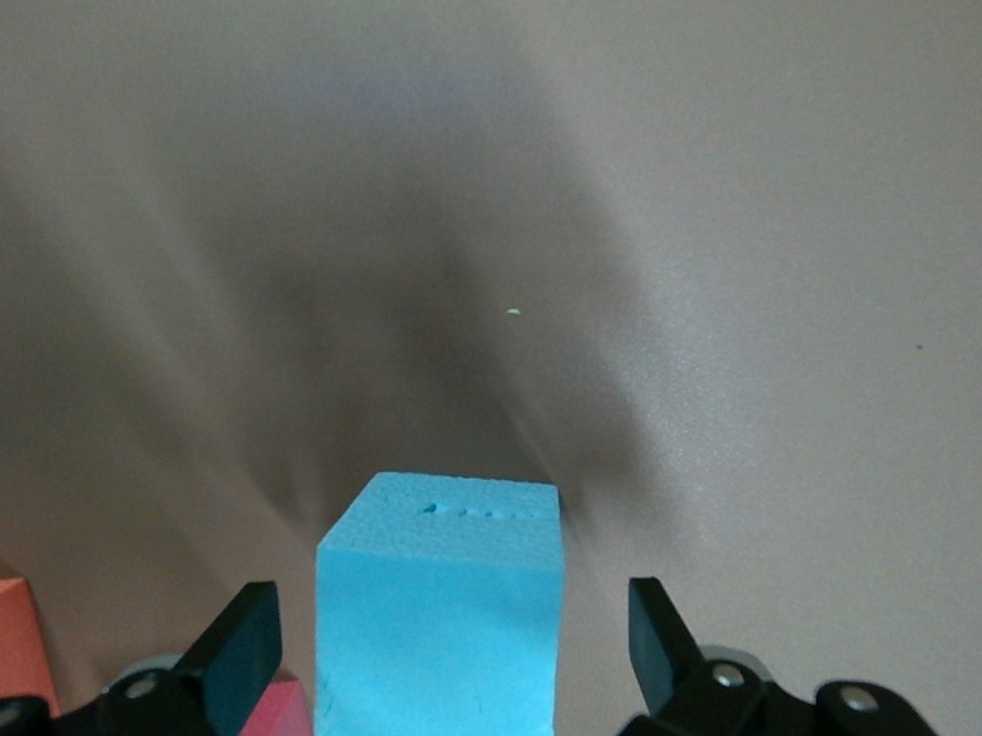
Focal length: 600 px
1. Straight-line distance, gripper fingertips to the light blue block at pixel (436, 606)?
Distance from the claw tips to the light blue block at pixel (436, 606) is estimated at 3.5 cm.
